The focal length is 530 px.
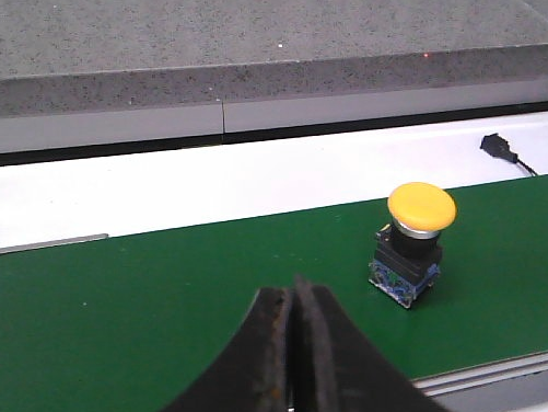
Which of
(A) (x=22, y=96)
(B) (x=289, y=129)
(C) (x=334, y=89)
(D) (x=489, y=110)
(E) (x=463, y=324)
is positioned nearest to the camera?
(E) (x=463, y=324)

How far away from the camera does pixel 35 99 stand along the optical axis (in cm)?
50.1

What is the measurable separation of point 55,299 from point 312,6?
0.438 meters

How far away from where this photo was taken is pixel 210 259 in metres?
0.370

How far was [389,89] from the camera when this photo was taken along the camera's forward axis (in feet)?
1.886

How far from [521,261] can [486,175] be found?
19.4cm

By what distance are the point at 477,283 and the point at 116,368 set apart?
9.21 inches

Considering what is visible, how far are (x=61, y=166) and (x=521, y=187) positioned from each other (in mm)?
428

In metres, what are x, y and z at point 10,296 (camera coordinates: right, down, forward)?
(-0.165, 0.057, 0.345)

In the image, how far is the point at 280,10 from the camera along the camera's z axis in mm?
607

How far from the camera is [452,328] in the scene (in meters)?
0.332

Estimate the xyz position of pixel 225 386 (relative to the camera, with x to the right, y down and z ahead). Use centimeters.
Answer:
(-0.7, 2.5, 7.6)

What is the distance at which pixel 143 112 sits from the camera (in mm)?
540

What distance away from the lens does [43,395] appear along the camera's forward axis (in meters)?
0.297

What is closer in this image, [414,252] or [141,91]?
[414,252]

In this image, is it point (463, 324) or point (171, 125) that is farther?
point (171, 125)

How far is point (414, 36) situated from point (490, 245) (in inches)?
10.94

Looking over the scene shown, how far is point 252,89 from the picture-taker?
53.6 centimetres

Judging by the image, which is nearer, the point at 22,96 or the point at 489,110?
the point at 22,96

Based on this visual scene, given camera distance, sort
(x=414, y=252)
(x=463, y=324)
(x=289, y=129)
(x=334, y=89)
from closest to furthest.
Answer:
(x=414, y=252) < (x=463, y=324) < (x=334, y=89) < (x=289, y=129)

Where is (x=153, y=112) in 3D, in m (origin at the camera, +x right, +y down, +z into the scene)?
(-0.121, -0.094, 0.542)

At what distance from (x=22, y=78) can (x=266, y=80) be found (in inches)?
8.67

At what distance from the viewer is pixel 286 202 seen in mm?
515
